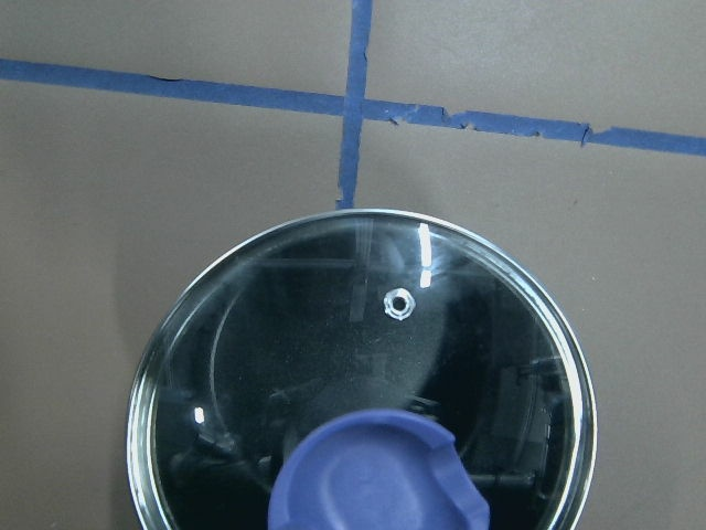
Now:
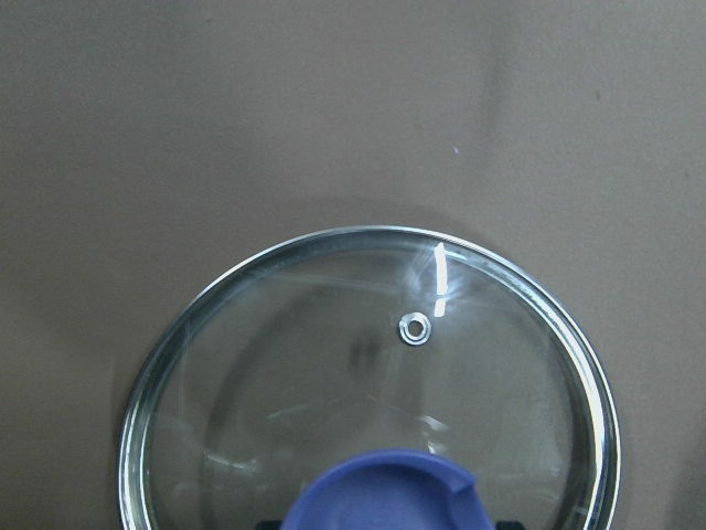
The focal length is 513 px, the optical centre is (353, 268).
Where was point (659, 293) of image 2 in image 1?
[59, 307]
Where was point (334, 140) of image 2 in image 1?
out of view
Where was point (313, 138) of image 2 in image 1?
out of view
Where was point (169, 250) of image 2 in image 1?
out of view
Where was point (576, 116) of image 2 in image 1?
out of view
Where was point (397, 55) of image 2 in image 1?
out of view
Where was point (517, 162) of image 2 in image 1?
out of view
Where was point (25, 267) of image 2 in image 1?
out of view
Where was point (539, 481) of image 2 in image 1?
out of view
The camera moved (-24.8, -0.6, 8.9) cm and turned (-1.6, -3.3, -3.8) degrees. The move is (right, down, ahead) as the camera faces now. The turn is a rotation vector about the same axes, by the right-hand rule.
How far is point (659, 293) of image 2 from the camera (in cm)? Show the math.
Match in image 1: (59, 307)
Lens distortion: small
Corrected for the turn = (59, 307) rotated by (1.6, 3.3, 3.8) degrees = (96, 274)
Shift in x = 96 - 659 = -563 px
Pixels from centre = 96 - 353 = -257 px
Depth = (focal length * move right - pixels from centre * move ahead) / shift = (513 * (-24.8) - (-257) * 8.9) / (-563) = (-12722.4 - (-2287.3)) / (-563) = -10435.1 / (-563) = 18.5 cm
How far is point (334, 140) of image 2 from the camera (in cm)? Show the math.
Match in image 1: out of view, so can't triangulate
Depth by eye ~ 17.7 cm
